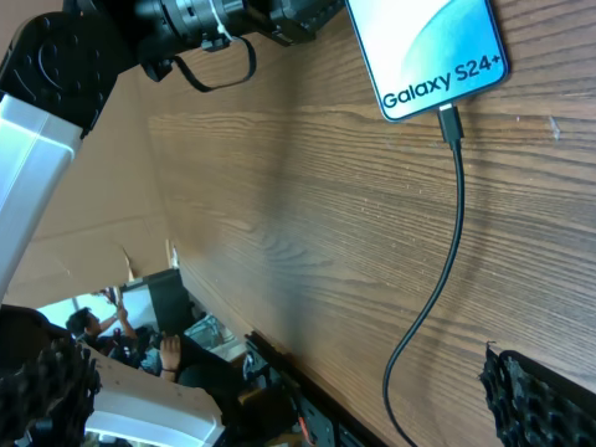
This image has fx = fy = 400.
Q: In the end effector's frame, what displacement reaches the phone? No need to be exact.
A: 0.08m to the right, 0.07m up, 0.19m forward
